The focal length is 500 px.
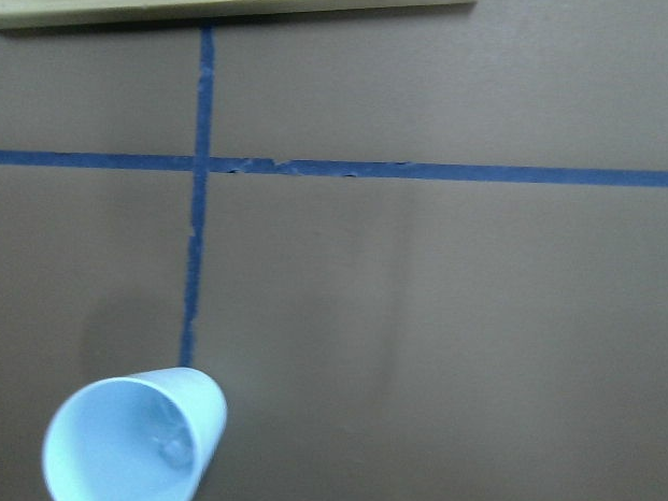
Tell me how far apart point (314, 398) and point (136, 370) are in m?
0.12

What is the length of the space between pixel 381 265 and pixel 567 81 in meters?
0.16

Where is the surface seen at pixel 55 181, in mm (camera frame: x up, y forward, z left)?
(47, 332, 187)

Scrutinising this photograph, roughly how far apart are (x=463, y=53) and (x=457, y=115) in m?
0.04

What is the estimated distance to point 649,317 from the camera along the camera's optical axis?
303 millimetres

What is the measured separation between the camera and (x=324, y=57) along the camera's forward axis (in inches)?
12.70

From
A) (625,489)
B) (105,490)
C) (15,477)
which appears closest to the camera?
(105,490)

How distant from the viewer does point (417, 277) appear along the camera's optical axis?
1.028 feet

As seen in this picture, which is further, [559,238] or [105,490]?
[559,238]

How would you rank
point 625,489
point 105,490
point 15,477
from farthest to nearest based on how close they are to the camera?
point 15,477, point 625,489, point 105,490

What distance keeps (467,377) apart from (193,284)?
0.18m

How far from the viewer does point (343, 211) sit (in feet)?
1.04

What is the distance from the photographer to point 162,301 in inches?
12.76

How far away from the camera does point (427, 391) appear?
1.018ft

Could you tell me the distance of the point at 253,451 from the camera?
316 mm

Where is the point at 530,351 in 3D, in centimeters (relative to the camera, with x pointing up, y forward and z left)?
(-6.2, 30.7, -12.1)

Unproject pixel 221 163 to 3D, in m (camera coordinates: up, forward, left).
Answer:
(0.057, 0.325, 0.074)

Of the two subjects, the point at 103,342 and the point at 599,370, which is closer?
the point at 599,370

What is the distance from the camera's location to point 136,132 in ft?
1.08

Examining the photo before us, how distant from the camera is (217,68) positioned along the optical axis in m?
0.33

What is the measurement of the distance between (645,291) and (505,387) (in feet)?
0.34

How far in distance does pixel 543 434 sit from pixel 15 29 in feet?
1.44

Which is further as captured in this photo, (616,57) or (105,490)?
(616,57)
